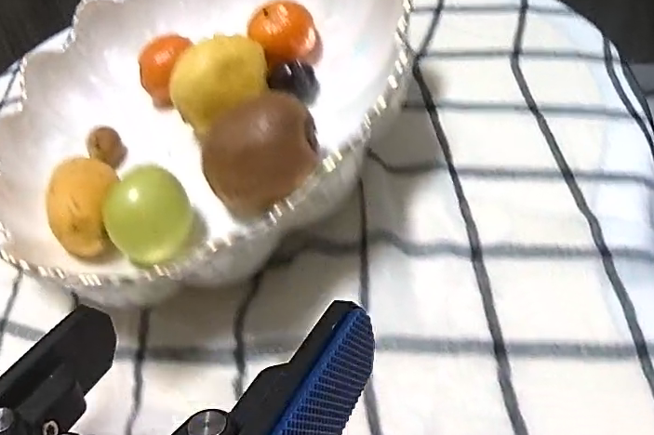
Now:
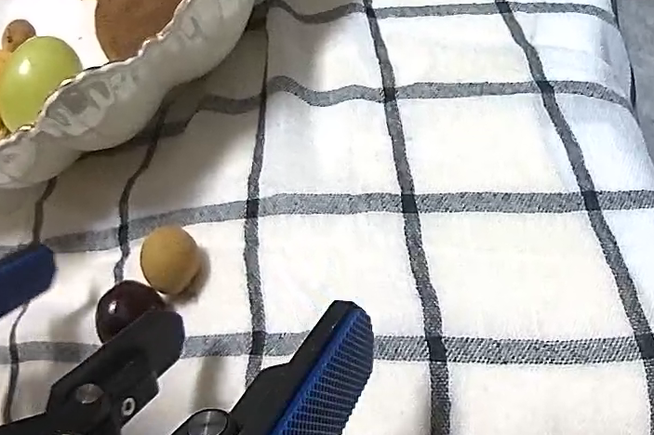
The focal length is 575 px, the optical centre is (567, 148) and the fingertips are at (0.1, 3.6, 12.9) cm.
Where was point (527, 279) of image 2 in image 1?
[594, 411]
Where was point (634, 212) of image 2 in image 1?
out of view
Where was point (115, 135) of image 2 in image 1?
[237, 276]
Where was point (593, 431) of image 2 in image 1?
out of view
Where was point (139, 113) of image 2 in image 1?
[258, 259]
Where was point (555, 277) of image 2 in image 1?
[615, 410]
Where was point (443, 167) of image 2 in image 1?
[525, 319]
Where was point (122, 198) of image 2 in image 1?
[236, 321]
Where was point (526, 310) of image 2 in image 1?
out of view
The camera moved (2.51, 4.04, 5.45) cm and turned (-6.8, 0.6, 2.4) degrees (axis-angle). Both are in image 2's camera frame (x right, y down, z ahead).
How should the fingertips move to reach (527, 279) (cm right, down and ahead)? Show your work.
Match in image 1: (594, 411)
Lens distortion: large, but it has little effect on this depth
Without the rotation = (594, 411) rotated by (6.8, -0.6, -2.4) degrees = (596, 331)
Disparity in x = 596 - 527 = 69 px
Pixels from centre = 596 - 567 = 29 px
Depth = (focal length * move right - pixels from centre * move ahead) / disparity = (575 * 2.51 - 29 * 5.45) / 69 = (1443.25 - 158.05) / 69 = 1285.2 / 69 = 18.6 cm
Right of the camera = (x - centre x) * depth / focal length = (527 - 567) * 18.6 / 575 = -1.3 cm
Down from the camera = (y - centre y) * depth / focal length = (279 - 148) * 18.6 / 575 = 4.2 cm
Offset = (right, down, depth) - fingertips = (-1.3, 4.2, 18.6) - (0.1, 3.6, 12.9) = (-1.4, 0.6, 5.7) cm
Between the fingers? no
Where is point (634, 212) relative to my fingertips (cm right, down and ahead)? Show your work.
Match in image 1: out of view, so can't triangulate
Depth by eye ≈ 19.2 cm
Right of the camera = (x - centre x) * depth / focal length = (634 - 567) * 19.2 / 575 = 2.2 cm
Down from the camera = (y - centre y) * depth / focal length = (212 - 148) * 19.2 / 575 = 2.1 cm
Offset = (right, down, depth) - fingertips = (2.2, 2.1, 19.2) - (0.1, 3.6, 12.9) = (2.1, -1.5, 6.3) cm
Between the fingers? no
